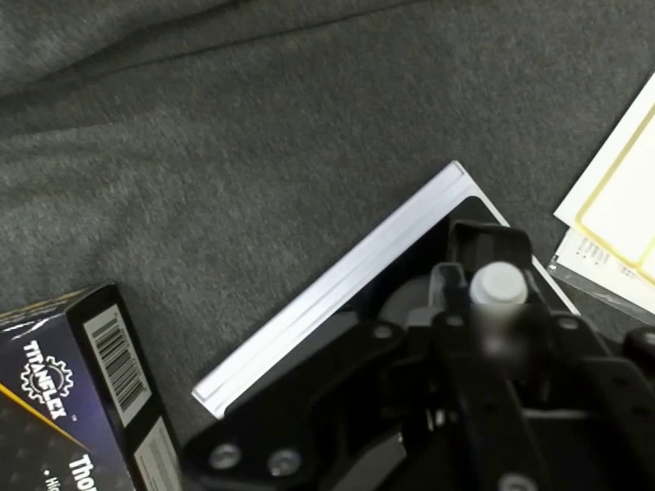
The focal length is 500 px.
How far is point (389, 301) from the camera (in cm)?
28.9
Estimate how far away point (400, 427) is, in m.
0.12
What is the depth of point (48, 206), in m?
0.27
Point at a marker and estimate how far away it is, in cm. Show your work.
Pixel: (498, 281)
Edges: (470, 283), (526, 282)
Size in pixels = sqrt((526 - 470)**2 + (283 - 282)**2) = 56 px
Real size ~ 1.6 cm
Depth = focal length * real size / size in pixels = 500 * 1.6 / 56 = 14.3 cm
